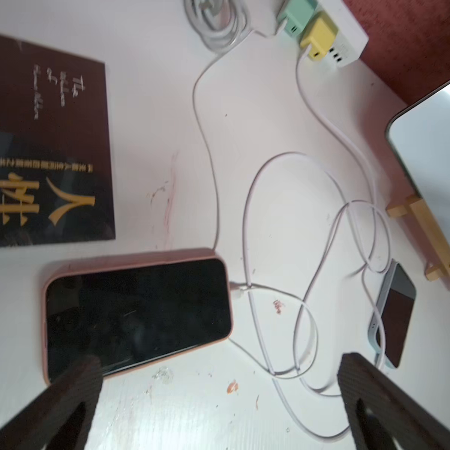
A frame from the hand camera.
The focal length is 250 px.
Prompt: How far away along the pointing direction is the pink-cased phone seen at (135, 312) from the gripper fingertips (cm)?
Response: 8.9

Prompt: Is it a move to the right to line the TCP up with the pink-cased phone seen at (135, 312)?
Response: no

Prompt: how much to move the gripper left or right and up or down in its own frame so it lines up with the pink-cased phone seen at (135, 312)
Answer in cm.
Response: left by 6.9, then down by 6.4

